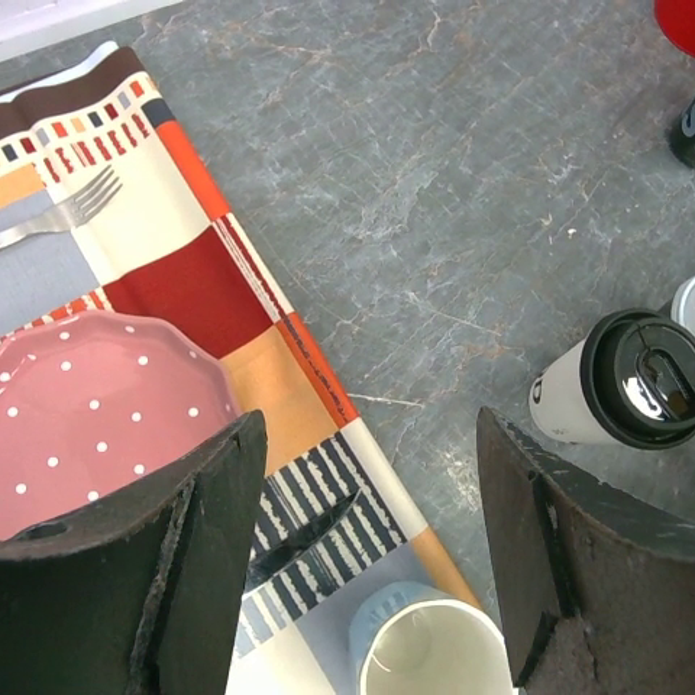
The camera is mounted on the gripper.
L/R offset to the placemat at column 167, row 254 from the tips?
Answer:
left by 157 millimetres
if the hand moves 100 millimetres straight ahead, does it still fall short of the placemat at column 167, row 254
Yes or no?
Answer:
yes
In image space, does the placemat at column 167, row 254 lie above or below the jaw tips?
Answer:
above
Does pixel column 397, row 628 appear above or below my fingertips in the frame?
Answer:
below
